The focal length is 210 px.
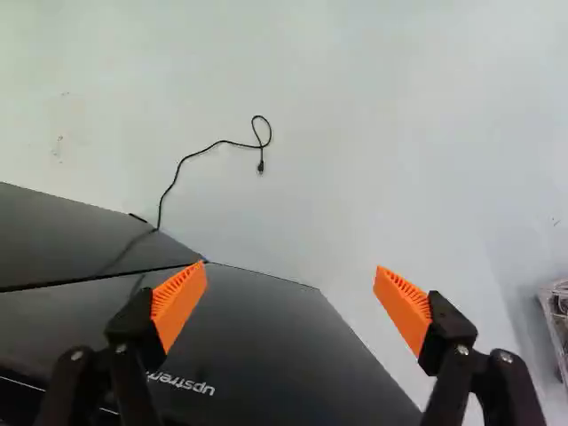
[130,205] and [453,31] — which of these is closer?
[130,205]

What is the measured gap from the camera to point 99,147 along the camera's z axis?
0.98 m

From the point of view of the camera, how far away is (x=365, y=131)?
103.0 centimetres

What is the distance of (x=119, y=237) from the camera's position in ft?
1.90

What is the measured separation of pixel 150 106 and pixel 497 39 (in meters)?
1.90

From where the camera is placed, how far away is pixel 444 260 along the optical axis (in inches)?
37.81

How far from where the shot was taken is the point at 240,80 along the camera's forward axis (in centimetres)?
105.0

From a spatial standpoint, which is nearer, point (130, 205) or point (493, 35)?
point (130, 205)

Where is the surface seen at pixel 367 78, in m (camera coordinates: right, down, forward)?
(0.383, -0.737, 1.069)

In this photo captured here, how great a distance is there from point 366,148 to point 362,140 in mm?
44

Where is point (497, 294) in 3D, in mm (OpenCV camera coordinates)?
(929, 320, 945)

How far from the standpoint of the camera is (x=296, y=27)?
1.10 meters

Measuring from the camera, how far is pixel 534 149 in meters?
1.03

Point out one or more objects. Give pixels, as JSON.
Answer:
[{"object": "dark panel", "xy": [257, 328]}, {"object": "black cord", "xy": [222, 141]}]

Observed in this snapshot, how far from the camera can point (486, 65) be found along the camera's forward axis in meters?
1.10

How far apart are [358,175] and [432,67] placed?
2.387 ft

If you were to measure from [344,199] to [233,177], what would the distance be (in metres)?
0.53
